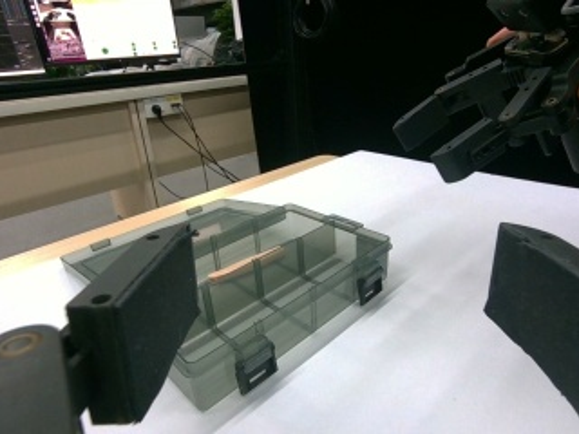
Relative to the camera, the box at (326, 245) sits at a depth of 37.6 cm.
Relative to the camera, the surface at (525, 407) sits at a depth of 21.7 cm.
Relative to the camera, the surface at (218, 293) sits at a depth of 30.0 cm.
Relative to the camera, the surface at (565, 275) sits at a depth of 7.2 cm.
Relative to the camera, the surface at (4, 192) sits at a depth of 120.8 cm.
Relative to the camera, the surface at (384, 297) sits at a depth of 32.5 cm.
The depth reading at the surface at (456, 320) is 29.0 cm.
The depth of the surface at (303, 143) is 125.3 cm.
